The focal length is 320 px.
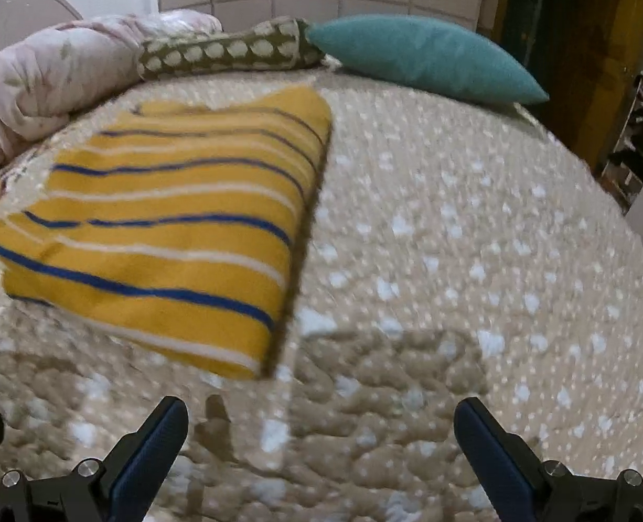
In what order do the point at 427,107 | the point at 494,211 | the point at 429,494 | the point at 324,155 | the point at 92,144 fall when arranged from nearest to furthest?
the point at 429,494 < the point at 92,144 < the point at 494,211 < the point at 324,155 < the point at 427,107

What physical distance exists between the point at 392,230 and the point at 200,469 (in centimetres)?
18.1

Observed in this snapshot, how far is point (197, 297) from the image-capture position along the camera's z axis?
12.5 cm

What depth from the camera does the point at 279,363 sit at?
0.469 ft

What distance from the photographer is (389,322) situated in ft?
0.53

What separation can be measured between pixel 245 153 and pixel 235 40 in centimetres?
51.8

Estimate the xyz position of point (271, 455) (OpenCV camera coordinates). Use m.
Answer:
(-0.021, 0.080, 0.115)

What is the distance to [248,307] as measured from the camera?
128 mm

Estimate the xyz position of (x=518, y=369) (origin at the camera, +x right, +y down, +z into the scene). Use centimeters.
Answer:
(10.8, 5.5, 14.4)

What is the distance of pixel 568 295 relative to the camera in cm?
18.1

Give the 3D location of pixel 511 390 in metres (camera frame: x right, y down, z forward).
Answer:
(0.100, 0.064, 0.136)

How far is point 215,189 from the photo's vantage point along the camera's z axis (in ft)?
0.52

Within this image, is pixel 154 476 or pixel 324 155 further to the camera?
pixel 324 155

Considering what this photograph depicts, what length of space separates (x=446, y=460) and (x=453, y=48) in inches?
22.86

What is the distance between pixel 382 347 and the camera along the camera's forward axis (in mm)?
151

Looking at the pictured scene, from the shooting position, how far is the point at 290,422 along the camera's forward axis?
4.92 inches

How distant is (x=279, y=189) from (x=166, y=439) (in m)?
0.13

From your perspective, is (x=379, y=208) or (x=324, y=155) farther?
(x=324, y=155)

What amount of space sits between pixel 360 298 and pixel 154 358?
112 mm

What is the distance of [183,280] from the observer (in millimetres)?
129

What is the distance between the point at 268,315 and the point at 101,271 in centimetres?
8.5

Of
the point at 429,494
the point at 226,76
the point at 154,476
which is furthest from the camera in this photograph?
the point at 226,76
